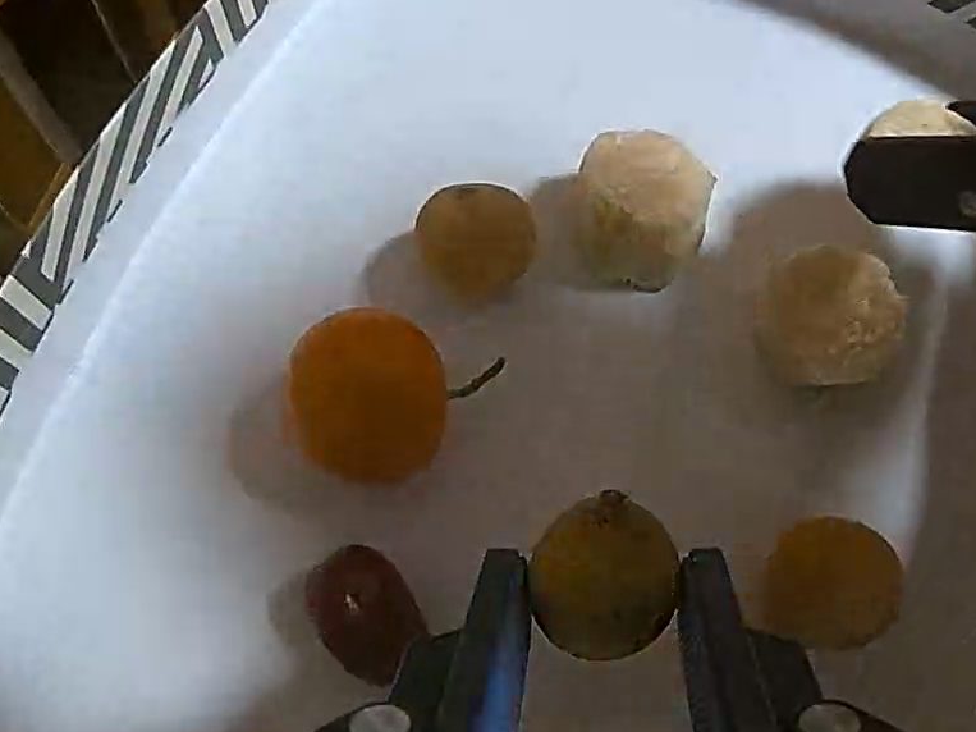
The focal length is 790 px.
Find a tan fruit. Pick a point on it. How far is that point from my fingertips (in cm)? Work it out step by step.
Where the fingertips would meet: at (603, 573), depth ≈ 13.1 cm
Tan fruit: at (473, 238), depth ≈ 16.0 cm
Ahead = object depth − fingertip depth = 16.0 − 13.1 = 2.9 cm
Right of the fingertips ≈ -2.7 cm
Down from the fingertips ≈ -6.2 cm
Total distance = √(ahead² + right² + down²) = √(2.9² + (-2.7)² + (-6.2)²) = 7.4 cm
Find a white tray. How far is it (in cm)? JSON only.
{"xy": [189, 72], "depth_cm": 16.0}
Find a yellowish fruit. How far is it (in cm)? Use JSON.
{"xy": [832, 580], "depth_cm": 14.2}
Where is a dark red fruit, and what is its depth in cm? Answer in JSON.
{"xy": [356, 612], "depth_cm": 13.4}
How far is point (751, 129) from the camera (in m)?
0.20
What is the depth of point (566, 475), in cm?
16.4
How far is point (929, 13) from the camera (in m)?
0.20
